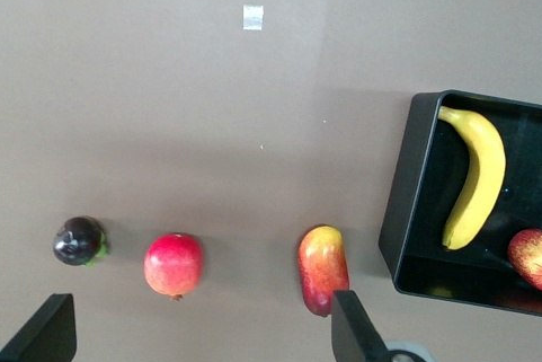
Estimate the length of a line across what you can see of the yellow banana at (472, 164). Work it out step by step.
Real size ≈ 15.9 cm
Endpoints: (471, 111), (474, 236)
Apparent size = √((474 − 471)² + (236 − 111)²) = 125 px
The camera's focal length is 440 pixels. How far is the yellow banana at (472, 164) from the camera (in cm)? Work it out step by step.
Distance = focal length × real size ÷ apparent size = 440 × 15.9 ÷ 125 = 56.0 cm
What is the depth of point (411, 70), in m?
0.562
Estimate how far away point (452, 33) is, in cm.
55.3
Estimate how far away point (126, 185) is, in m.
0.600
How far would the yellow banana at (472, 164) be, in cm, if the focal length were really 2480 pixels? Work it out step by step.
Distance = focal length × real size ÷ apparent size = 2480 × 15.9 ÷ 125 = 315.5 cm
